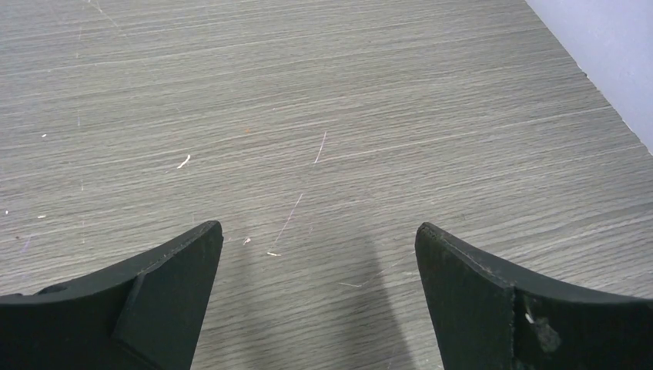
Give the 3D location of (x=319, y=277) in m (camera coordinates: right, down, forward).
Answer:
(-0.001, 0.051, 0.192)

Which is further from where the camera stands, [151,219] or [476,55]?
[476,55]

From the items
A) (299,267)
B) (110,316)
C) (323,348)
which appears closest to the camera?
(110,316)

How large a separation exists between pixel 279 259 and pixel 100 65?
0.219m

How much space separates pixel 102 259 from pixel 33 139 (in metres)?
0.111

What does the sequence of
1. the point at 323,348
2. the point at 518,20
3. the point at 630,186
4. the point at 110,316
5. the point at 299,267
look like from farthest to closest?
the point at 518,20, the point at 630,186, the point at 299,267, the point at 323,348, the point at 110,316

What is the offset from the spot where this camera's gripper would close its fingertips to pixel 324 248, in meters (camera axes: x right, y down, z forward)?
(0.004, 0.018, 0.051)

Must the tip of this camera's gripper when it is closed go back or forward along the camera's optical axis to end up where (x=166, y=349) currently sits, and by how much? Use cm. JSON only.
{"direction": "back", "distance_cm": 5.1}

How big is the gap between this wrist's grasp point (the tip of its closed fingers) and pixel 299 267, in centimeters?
5.3

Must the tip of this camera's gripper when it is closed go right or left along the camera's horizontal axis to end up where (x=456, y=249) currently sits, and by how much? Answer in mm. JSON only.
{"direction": "right", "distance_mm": 46}

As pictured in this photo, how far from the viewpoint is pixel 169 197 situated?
21.2cm

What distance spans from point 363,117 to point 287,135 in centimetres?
5.9

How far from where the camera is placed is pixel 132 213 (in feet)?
0.674

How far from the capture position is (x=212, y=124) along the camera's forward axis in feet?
0.790

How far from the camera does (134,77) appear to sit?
26.0cm

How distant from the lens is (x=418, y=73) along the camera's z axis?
0.902 feet

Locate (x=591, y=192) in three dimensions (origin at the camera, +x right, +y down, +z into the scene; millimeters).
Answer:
(186, 2, 227)

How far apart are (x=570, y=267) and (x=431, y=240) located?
0.134 m

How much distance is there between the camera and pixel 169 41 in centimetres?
28.2

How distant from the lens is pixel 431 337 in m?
0.179

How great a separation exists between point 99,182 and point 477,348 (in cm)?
23.0

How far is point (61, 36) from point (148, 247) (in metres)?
0.218

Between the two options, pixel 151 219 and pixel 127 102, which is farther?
pixel 127 102

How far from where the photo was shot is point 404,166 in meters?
0.231

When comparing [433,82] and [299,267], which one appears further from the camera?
[433,82]

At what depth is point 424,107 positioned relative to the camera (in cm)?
25.7

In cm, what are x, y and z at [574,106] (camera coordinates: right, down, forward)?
(20.3, -6.6, 26.5)
